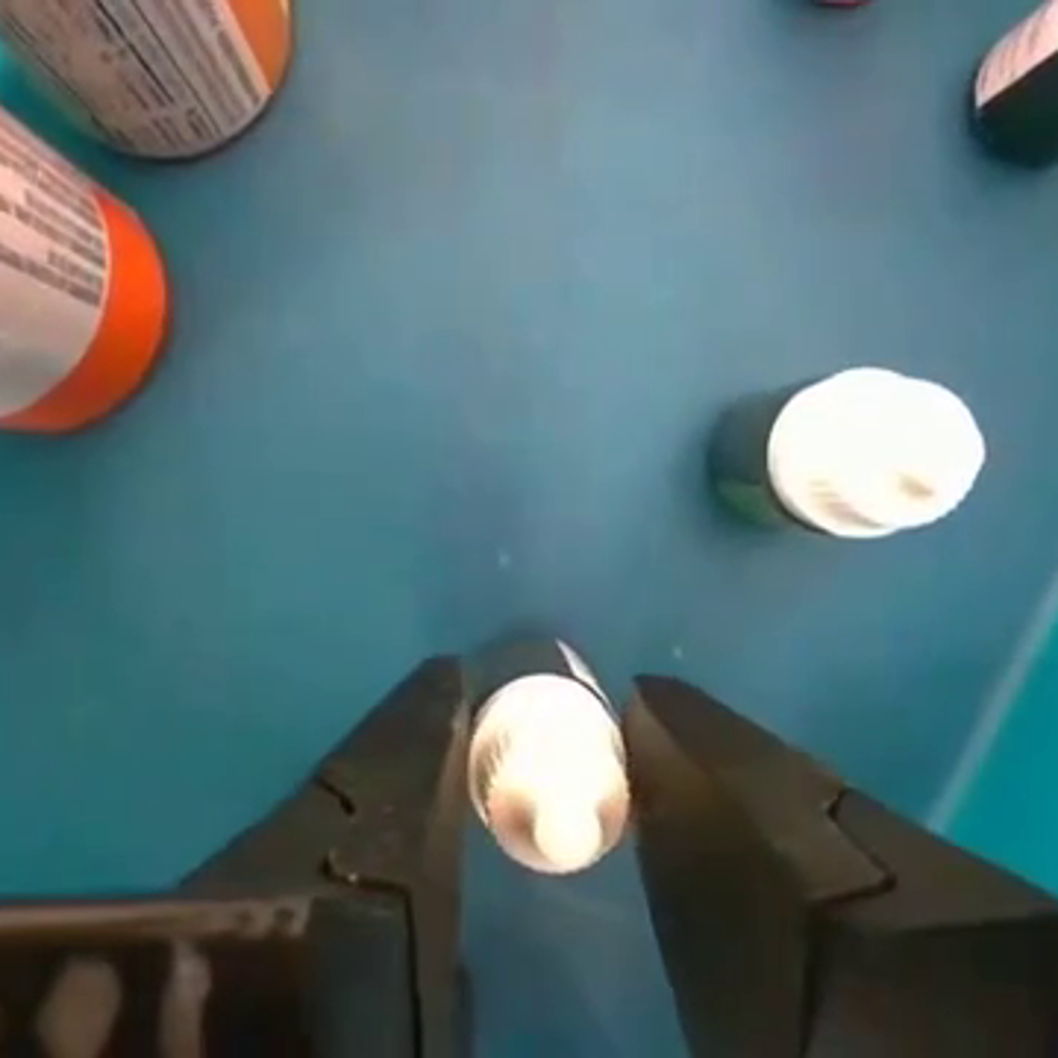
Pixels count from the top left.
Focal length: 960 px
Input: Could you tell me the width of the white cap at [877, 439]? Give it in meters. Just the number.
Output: 0.021
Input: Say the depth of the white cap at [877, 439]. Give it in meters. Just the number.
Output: 0.092
